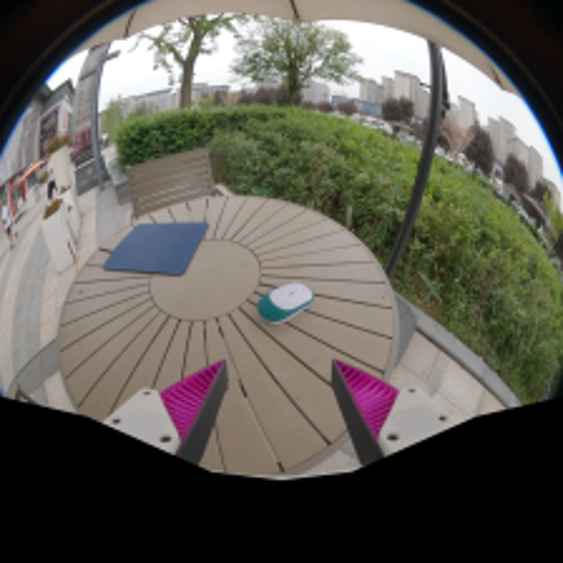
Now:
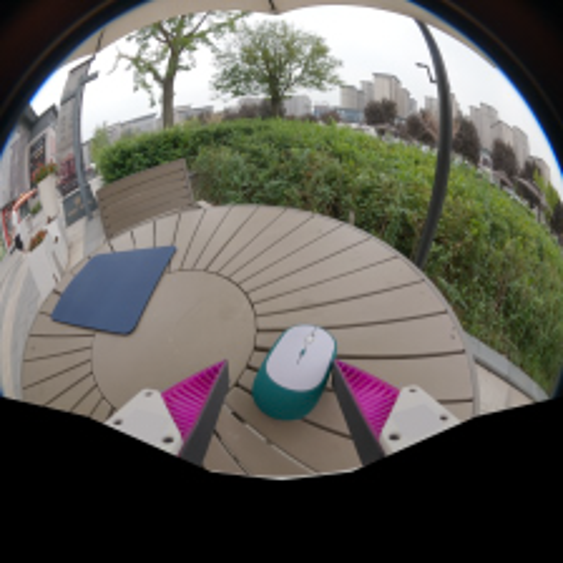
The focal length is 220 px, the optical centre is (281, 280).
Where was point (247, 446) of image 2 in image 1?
[251, 331]
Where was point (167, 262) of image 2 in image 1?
[203, 233]
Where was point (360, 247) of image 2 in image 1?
[335, 236]
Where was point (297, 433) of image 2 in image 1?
[278, 326]
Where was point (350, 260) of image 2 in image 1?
[325, 243]
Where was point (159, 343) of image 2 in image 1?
[202, 279]
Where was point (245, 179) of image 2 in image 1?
[256, 165]
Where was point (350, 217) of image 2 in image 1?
[348, 210]
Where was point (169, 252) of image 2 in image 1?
[204, 226]
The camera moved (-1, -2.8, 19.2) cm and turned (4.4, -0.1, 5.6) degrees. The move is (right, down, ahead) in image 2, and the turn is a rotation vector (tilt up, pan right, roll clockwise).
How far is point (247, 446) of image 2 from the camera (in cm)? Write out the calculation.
Match in image 1: (251, 331)
Lens distortion: too large to triangulate
Estimated depth ≈ 14.3 cm
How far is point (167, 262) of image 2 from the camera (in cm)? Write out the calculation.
Match in image 1: (203, 233)
Lens distortion: too large to triangulate
Estimated depth ≈ 33.9 cm
